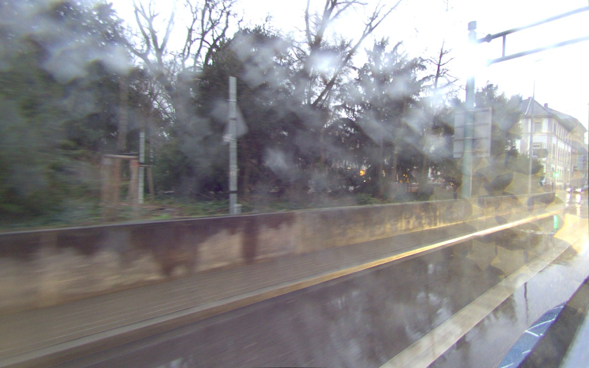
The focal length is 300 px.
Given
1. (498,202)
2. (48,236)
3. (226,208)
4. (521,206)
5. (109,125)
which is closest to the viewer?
(48,236)

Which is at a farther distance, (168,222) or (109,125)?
(109,125)

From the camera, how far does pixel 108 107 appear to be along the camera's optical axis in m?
23.2

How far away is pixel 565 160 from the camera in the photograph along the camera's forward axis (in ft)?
187

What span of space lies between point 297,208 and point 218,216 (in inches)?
82.6

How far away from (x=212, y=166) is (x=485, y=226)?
867 cm

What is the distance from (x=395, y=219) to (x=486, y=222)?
505cm

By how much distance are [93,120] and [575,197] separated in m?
38.5

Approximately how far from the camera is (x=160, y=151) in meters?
11.6

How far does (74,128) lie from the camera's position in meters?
15.1

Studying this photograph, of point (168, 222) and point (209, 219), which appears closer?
point (168, 222)

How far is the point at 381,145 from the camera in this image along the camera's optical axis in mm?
18070

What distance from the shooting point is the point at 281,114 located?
8054mm

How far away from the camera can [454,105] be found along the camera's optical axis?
19.2m

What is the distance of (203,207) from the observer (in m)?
8.12

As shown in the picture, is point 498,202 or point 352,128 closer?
point 498,202

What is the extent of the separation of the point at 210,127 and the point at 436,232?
23.1 ft

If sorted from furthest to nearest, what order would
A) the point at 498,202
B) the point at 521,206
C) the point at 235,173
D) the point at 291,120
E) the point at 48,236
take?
the point at 521,206
the point at 498,202
the point at 291,120
the point at 235,173
the point at 48,236

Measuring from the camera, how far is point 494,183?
1865 cm

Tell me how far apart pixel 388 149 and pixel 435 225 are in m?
10.6

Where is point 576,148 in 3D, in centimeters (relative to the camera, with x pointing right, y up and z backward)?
(6266, 669, -6671)

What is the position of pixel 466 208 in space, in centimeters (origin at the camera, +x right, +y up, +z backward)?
(607, -94, -1052)

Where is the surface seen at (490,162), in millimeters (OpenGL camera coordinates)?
(11785, 1012, -17965)
